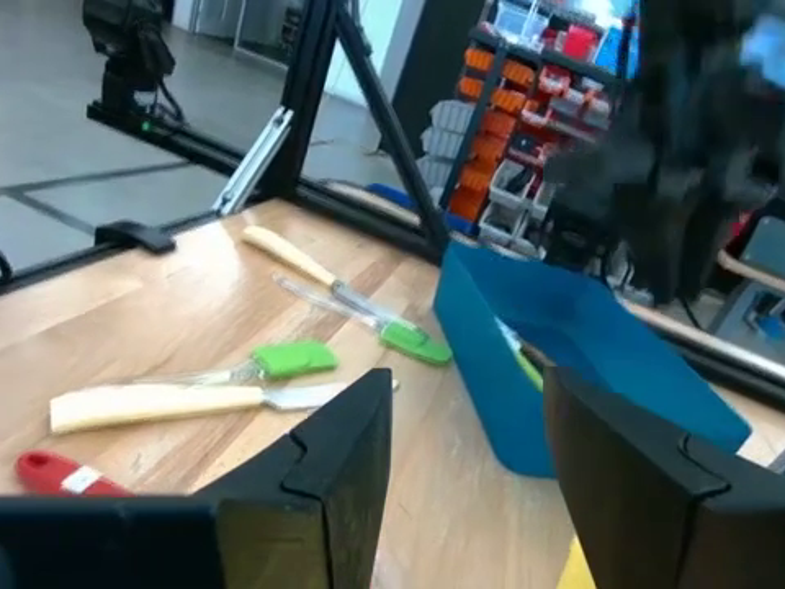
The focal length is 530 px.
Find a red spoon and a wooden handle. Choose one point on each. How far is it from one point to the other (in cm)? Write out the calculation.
Red spoon: pixel (49, 473), depth ≈ 23.7 cm
Wooden handle: pixel (257, 236), depth ≈ 53.6 cm
Difference across the image ≈ 14.2 cm
Depth difference = 53.6 - 23.7 = 29.9 cm
Distance = sqrt(difference across the image^2 + depth difference^2) = sqrt(14.2^2 + 29.9^2) = 33.1 cm
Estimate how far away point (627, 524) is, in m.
0.07
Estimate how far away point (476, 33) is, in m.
2.26
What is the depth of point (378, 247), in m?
0.65
